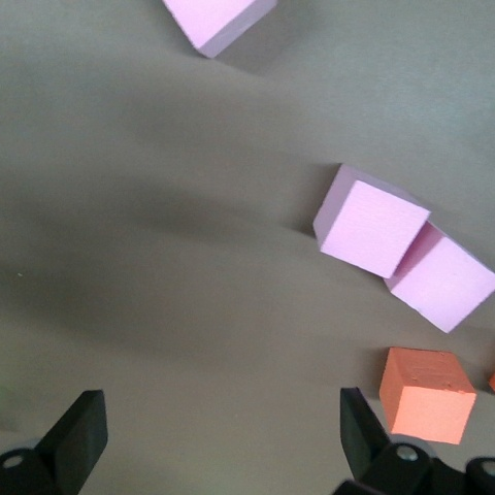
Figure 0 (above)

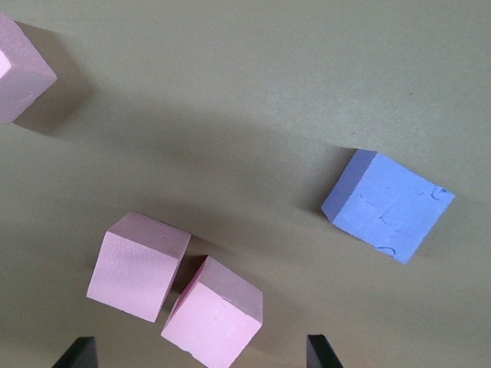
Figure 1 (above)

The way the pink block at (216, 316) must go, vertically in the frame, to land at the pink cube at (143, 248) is up.
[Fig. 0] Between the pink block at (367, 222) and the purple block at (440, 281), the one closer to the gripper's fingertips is the pink block.
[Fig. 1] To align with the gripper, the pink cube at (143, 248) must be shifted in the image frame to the right.
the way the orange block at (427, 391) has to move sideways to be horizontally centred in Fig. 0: left.
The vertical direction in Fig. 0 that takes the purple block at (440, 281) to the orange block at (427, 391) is down.
